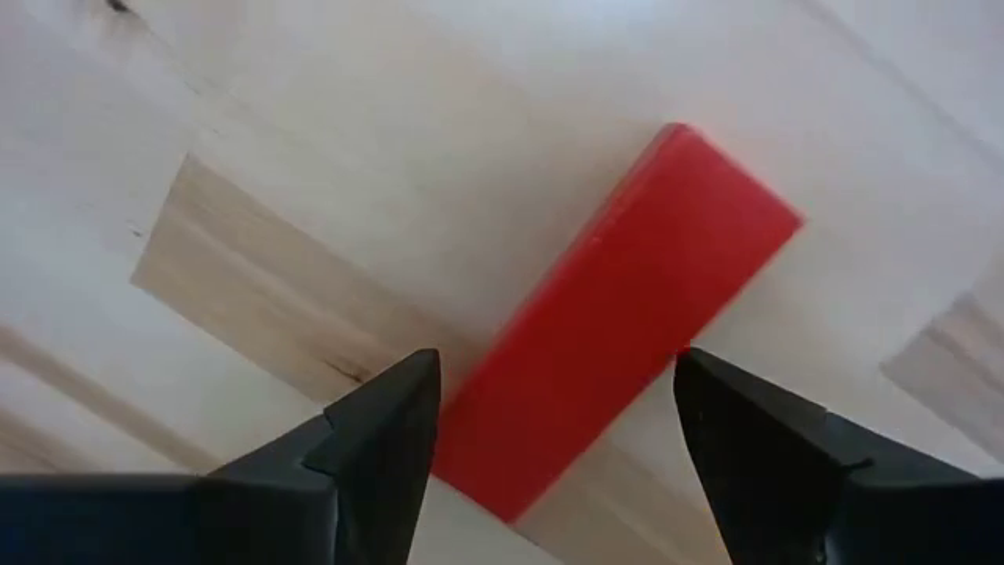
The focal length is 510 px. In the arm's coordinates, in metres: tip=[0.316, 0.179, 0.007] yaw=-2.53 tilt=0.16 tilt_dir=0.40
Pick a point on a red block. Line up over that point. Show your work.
Red block: at (518, 424)
Going straight down, the gripper lands at: (558, 372)
Offset right in the picture: about -0.009 m
Offset up in the picture: about -0.014 m
Picture right, in the arm's axes = (cos(yaw), sin(yaw)) = (cos(-2.53), sin(-2.53)) = (-0.819, -0.574)
Picture up, in the arm's axes = (-sin(yaw), cos(yaw)) = (0.574, -0.819)
Move = offset right * picture right + offset up * picture up = -0.009 * (-0.819, -0.574) + (-0.014) * (0.574, -0.819) = (-0.001, 0.017) m
New position = tip + move = (0.316, 0.179) + (-0.001, 0.017) = (0.315, 0.196) m
Distance to move = sqrt((-0.001)^2 + 0.017^2) = 0.017 m
Lined up before the move (within 0.02 m)? 0.017 < 0.02, so yes
